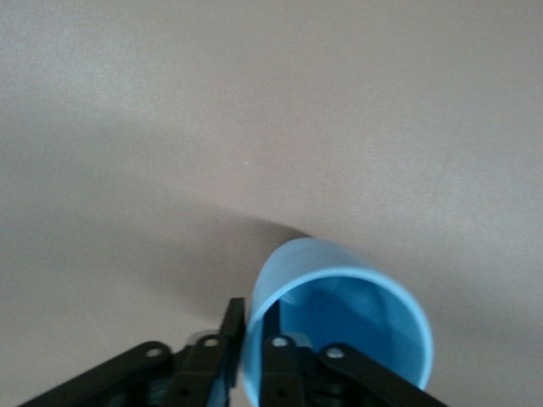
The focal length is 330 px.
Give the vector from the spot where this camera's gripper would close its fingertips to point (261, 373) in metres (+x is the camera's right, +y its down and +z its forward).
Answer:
(0.007, -0.014, -0.069)

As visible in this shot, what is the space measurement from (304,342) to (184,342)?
0.12 meters

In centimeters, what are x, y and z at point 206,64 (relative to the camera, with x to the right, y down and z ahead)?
(-4.2, -8.9, 20.3)

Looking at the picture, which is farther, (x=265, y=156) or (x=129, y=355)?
(x=265, y=156)

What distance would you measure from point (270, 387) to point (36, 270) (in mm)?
201

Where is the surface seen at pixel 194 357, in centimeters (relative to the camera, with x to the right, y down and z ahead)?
(-2.6, 4.9, 10.6)

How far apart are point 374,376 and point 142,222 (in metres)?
0.17

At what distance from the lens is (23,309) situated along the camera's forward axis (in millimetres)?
218

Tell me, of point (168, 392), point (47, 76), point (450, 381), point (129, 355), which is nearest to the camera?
point (168, 392)

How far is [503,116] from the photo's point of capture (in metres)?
0.21

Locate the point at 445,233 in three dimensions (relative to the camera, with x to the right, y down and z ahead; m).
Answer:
(0.117, 0.018, 0.223)

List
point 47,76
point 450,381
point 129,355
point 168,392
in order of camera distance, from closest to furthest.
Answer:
point 168,392 < point 129,355 < point 47,76 < point 450,381

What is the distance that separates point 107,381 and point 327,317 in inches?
5.65

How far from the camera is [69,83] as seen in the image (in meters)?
0.20

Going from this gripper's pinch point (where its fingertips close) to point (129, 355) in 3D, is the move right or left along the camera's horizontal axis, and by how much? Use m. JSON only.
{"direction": "left", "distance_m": 0.038}

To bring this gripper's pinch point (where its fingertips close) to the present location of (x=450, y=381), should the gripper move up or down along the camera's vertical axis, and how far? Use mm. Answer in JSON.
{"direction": "down", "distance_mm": 65}

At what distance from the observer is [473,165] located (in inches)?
8.58

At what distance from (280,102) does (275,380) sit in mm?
164

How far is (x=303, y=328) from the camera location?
205mm

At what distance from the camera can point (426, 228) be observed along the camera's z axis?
0.728 feet

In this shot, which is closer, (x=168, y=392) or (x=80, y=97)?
(x=168, y=392)

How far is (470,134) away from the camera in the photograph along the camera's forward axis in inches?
8.48

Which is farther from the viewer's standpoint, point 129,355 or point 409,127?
point 409,127

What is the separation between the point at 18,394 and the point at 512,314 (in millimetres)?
349

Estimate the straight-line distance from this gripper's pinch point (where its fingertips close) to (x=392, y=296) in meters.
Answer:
0.07

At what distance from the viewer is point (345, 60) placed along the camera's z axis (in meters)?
0.21

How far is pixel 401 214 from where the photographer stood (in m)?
0.22
